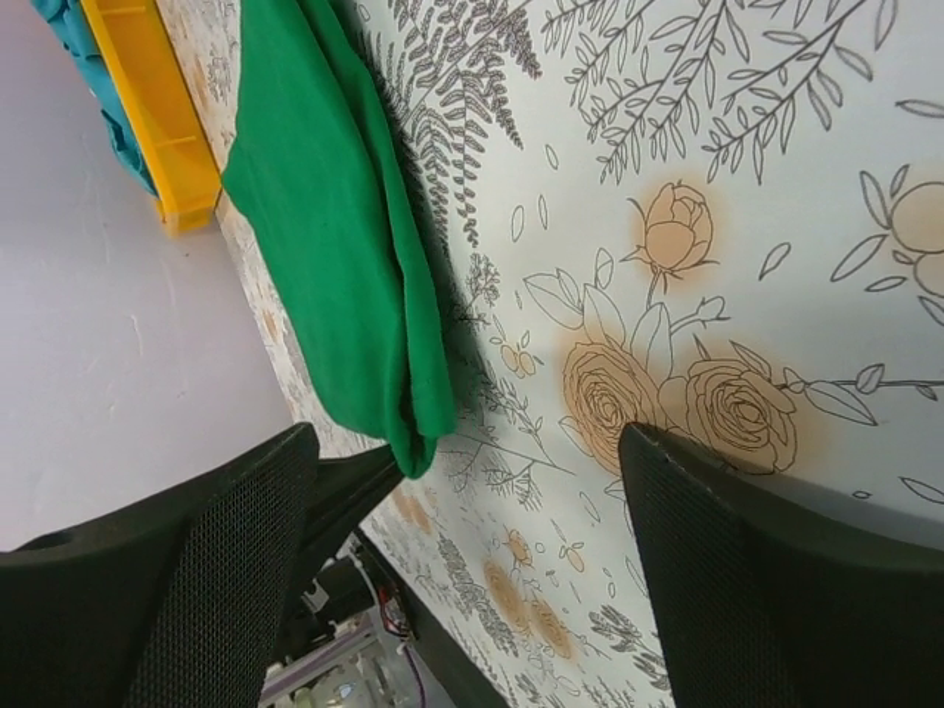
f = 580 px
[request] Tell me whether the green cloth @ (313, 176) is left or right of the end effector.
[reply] left
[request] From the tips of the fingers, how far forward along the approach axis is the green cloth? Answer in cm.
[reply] 12.1 cm
